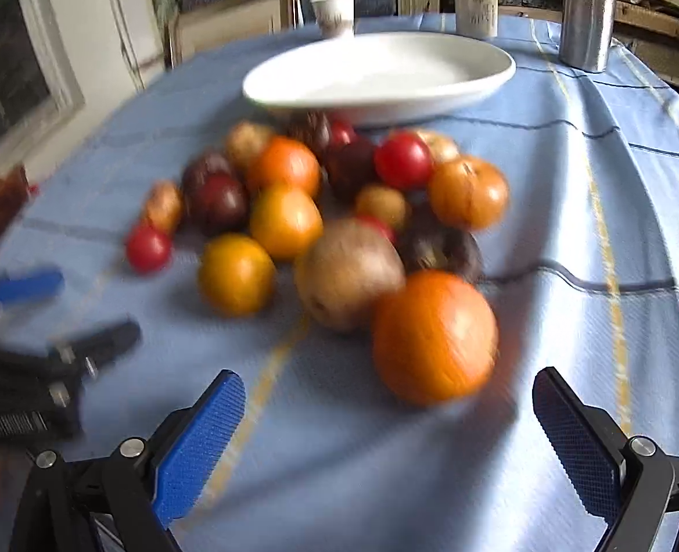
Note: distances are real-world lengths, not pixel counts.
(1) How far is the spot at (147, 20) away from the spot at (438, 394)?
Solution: It comes to 72.3 in.
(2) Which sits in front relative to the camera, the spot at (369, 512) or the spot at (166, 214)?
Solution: The nearer one is the spot at (369, 512).
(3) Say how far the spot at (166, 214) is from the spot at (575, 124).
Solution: The distance is about 12.7 in.
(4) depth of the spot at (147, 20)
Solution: Somewhere near 45.0 in.
